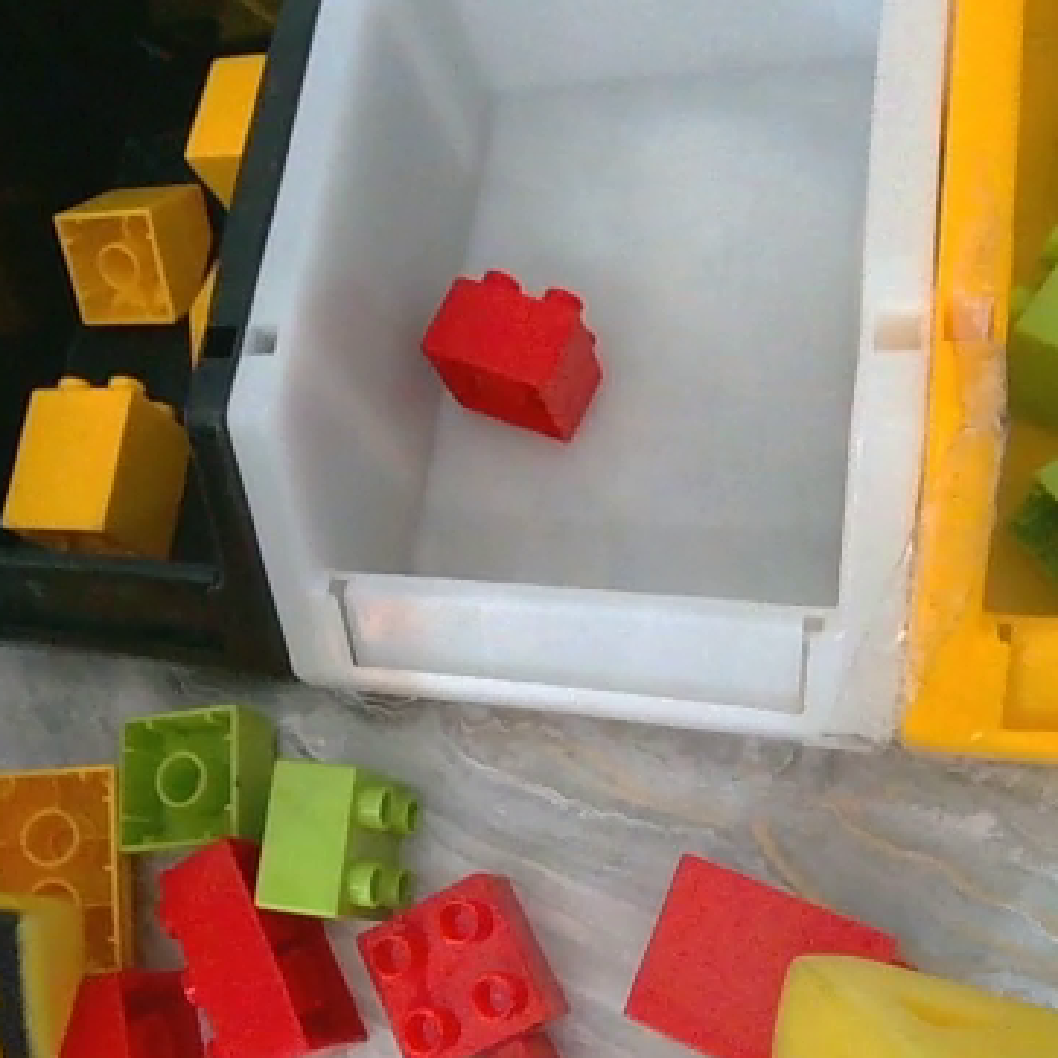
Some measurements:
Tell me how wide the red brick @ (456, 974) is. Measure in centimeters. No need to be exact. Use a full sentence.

To grasp the red brick @ (456, 974), the gripper must open about 3 centimeters.

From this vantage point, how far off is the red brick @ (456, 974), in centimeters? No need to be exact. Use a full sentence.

From the viewpoint of this photo, the red brick @ (456, 974) is 23 centimeters away.

